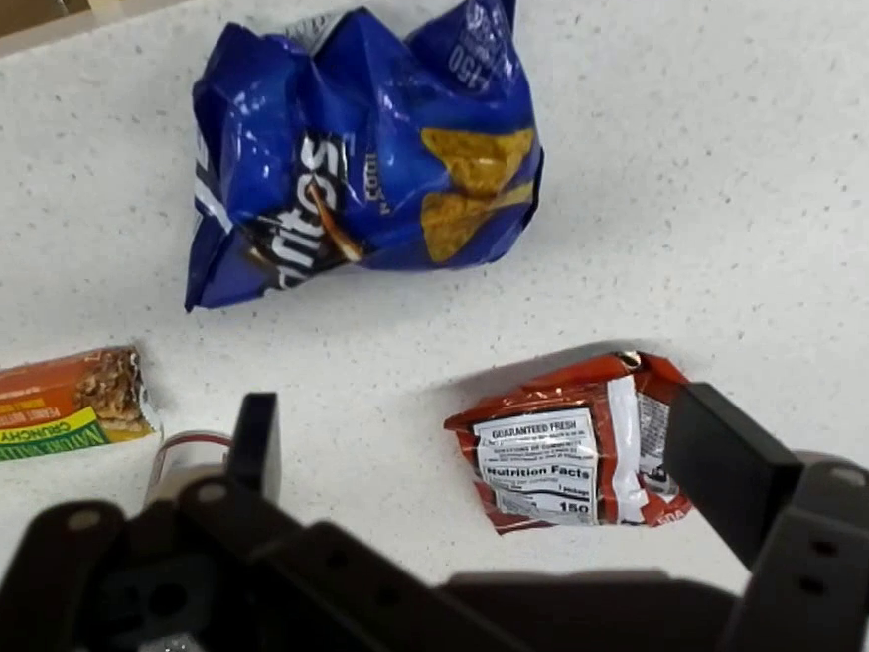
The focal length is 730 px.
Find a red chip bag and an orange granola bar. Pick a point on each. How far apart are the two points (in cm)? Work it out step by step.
Red chip bag: at (539, 462), depth ~ 32.8 cm
Orange granola bar: at (23, 407), depth ~ 33.2 cm
Gap in the image plane ~ 23.5 cm
Depth gap = 33.2 - 32.8 = 0.4 cm
Total distance = sqrt(gap in the image plane**2 + depth gap**2) = sqrt(23.5**2 + 0.4**2) = 23.5 cm
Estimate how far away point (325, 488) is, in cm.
40.8
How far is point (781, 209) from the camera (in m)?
0.290
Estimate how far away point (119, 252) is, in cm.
31.0
